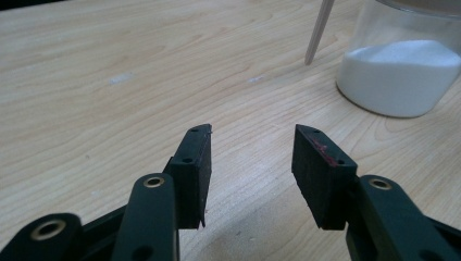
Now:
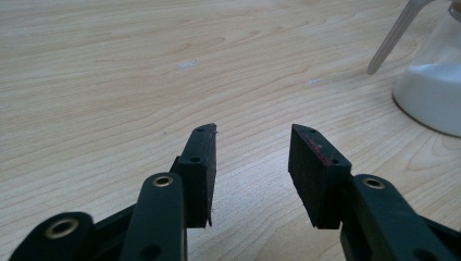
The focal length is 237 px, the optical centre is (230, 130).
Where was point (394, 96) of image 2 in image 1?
[337, 84]
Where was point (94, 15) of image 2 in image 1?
[23, 38]
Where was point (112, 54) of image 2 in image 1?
[39, 77]
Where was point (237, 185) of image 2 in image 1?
hidden
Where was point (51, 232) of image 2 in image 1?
on the gripper
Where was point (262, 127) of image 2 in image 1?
hidden
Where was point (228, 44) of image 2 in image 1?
[168, 51]
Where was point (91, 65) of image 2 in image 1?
[13, 92]
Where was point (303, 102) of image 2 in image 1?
[243, 103]
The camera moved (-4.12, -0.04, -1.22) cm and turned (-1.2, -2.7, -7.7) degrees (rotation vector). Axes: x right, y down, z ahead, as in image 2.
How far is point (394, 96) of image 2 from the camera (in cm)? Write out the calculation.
In image 1: (337, 84)
Lens distortion: small
Without the rotation = (337, 84) rotated by (1.2, 2.7, 7.7) degrees = (357, 94)
Parallax in x = 357 − 394 = -37 px
Pixels from centre = 357 − 230 = 127 px
Depth = (focal length × move right − pixels from centre × move ahead) / parallax = (237 × (-4.12) − 127 × (-1.22)) / (-37) = (-976.44 − (-154.94)) / (-37) = -821.5 / (-37) = 22.2 cm
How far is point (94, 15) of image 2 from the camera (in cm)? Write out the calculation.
In image 1: (23, 38)
Lens distortion: small
Without the rotation = (23, 38) rotated by (1.2, 2.7, 7.7) degrees = (54, 10)
Parallax in x = 54 − 94 = -40 px
Pixels from centre = 54 − 230 = -176 px
Depth = (focal length × move right − pixels from centre × move ahead) / parallax = (237 × (-4.12) − (-176) × (-1.22)) / (-40) = (-976.44 − 214.72) / (-40) = -1191.16 / (-40) = 29.8 cm
